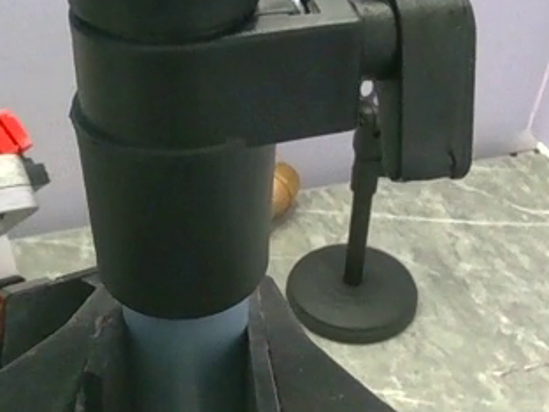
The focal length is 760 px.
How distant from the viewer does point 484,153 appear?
3.049 feet

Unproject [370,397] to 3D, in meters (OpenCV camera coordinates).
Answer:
(0.011, 0.021, 0.087)

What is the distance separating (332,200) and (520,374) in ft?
0.877

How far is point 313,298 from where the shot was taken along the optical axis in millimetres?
661

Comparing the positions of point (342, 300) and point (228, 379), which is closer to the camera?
point (228, 379)

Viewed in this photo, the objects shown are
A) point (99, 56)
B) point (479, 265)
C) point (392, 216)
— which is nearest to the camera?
point (99, 56)

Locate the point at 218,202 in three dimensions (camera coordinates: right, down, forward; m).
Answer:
(-0.007, 0.000, 0.094)

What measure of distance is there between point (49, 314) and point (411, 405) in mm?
358

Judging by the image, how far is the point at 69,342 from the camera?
10.2cm

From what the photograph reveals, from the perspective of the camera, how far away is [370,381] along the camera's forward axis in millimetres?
611

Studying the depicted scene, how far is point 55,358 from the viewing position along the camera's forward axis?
9.6 cm

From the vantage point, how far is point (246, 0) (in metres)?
0.084

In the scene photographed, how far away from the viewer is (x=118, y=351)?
106mm

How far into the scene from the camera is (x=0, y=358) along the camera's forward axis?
299mm

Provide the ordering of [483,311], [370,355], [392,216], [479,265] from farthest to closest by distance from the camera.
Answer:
[392,216] > [479,265] > [483,311] > [370,355]

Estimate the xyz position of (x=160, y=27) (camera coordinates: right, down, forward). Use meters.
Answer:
(-0.012, -0.019, 0.081)

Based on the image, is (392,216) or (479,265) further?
(392,216)

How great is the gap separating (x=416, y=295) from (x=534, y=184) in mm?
244

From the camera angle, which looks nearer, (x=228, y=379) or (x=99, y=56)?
(x=99, y=56)

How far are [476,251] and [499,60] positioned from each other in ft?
0.781

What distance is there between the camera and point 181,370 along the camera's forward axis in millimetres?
110

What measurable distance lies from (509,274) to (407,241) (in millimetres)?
99
